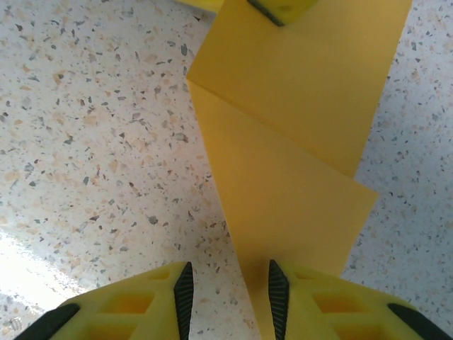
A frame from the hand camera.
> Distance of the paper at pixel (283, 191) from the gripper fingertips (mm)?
42
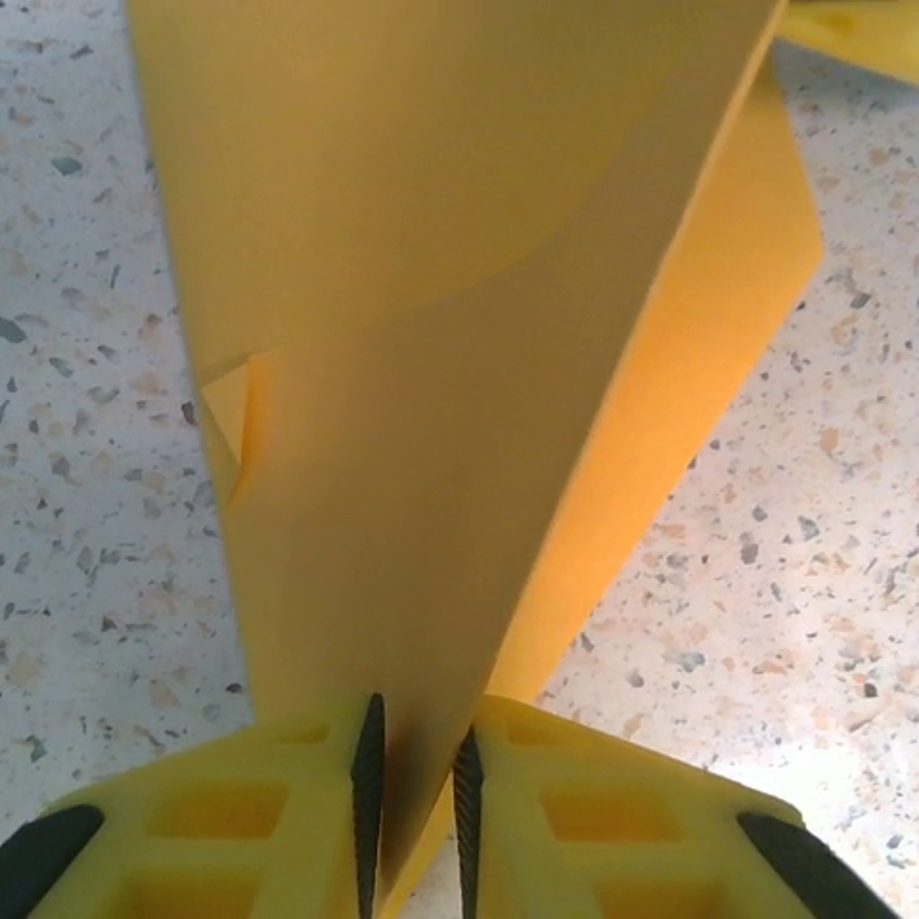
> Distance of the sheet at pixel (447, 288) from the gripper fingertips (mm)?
62
